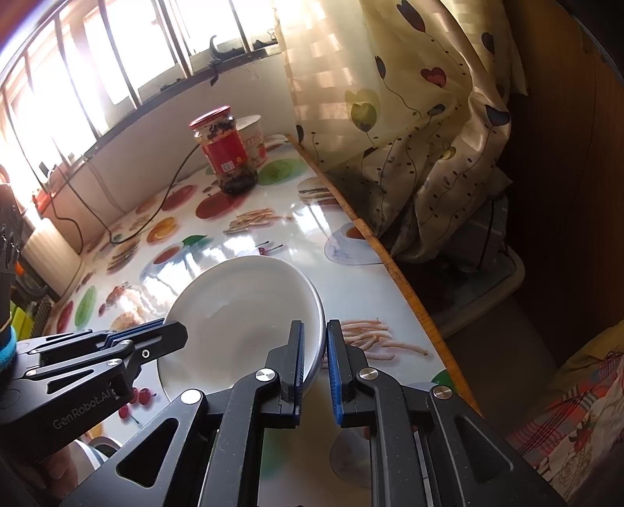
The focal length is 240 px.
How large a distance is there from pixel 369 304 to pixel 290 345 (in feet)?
0.317

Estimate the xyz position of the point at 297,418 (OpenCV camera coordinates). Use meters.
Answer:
(-0.004, 0.049, 0.066)

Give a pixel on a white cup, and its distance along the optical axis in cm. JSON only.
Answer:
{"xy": [256, 139], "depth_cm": 36.9}

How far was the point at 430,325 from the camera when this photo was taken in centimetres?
15.6

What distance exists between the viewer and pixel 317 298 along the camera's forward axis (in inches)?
4.81

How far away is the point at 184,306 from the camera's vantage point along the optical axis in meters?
0.150

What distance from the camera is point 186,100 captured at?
0.384 metres

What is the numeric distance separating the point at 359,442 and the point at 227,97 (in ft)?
1.975

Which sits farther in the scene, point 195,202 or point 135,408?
point 195,202

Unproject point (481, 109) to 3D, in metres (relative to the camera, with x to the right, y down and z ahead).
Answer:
(0.270, -0.246, 0.248)

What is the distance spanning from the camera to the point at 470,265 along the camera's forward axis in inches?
18.20

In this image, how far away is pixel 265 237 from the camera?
262 millimetres

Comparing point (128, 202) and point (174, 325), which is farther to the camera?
point (128, 202)

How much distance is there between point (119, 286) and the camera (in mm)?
290

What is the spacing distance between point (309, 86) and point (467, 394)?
0.475 m

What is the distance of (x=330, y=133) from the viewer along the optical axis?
0.390 meters

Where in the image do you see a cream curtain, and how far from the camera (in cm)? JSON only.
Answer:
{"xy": [409, 117], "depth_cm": 31.9}

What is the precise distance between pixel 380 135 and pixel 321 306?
0.340 metres

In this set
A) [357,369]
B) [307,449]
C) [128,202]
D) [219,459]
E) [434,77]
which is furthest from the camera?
[128,202]
